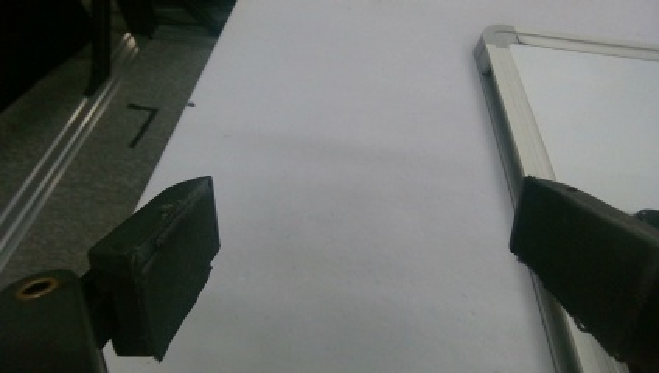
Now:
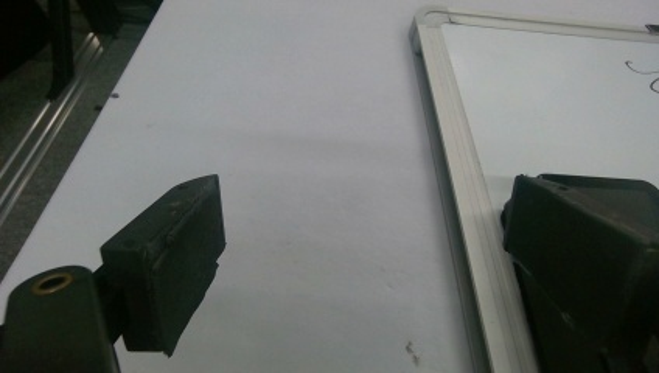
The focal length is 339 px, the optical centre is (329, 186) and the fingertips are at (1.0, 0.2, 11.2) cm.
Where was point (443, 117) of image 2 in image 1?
[518, 136]
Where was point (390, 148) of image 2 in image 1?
[462, 166]
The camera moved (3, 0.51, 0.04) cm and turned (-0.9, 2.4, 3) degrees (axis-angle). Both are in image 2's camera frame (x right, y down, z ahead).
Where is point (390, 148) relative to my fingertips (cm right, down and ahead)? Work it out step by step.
Match in image 1: (462, 166)
Lens distortion: small
With the camera's turn undone = (462, 166) rotated by (0.9, -2.4, -3) degrees = (445, 155)
Shift in x = 445 − 390 = 55 px
Pixels from centre = 445 − 329 = 116 px
Depth = (focal length × move right − pixels from centre × move ahead) ÷ shift = (339 × 3 − 116 × 0.04) ÷ 55 = (1017 − 4.64) ÷ 55 = 1012.36 ÷ 55 = 18.4 cm
Right of the camera = (x − centre x) × depth ÷ focal length = (390 − 329) × 18.4 ÷ 339 = 3.3 cm
Down from the camera = (y − centre y) × depth ÷ focal length = (148 − 186) × 18.4 ÷ 339 = -2.1 cm
From the fingertips = (right, down, depth) − fingertips = (3.3, -2.1, 18.4) − (1.0, 0.2, 11.2) = (2.3, -2.3, 7.2) cm
Is that point where the fingertips would close? no
